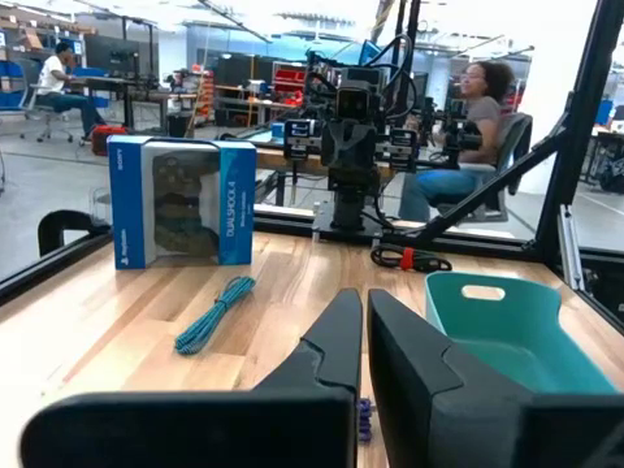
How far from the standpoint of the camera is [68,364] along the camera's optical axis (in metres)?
0.38

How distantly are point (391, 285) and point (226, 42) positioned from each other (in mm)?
4766

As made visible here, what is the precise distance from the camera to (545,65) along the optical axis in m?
3.96

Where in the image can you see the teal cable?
[215, 313]

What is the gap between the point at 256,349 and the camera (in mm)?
419

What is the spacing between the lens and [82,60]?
4718mm

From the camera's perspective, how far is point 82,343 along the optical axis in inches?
15.99

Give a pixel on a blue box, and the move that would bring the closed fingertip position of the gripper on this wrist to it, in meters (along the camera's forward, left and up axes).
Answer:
(183, 202), offset (0.465, 0.187, 0.062)

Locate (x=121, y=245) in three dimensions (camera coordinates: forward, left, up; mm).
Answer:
(552, 243, -14)

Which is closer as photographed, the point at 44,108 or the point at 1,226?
the point at 1,226

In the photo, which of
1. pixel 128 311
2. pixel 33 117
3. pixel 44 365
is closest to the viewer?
pixel 44 365

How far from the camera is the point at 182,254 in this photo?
594mm

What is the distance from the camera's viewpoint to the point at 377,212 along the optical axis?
739mm

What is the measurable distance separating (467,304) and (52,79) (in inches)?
211.64

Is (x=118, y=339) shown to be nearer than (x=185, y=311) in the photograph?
Yes

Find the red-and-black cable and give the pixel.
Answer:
(404, 258)

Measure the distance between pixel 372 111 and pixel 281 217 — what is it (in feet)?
0.91

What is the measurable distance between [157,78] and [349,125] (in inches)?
185.74

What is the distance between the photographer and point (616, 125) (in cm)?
423.1

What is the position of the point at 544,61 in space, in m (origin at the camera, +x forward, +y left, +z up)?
(3.957, -2.261, 1.678)
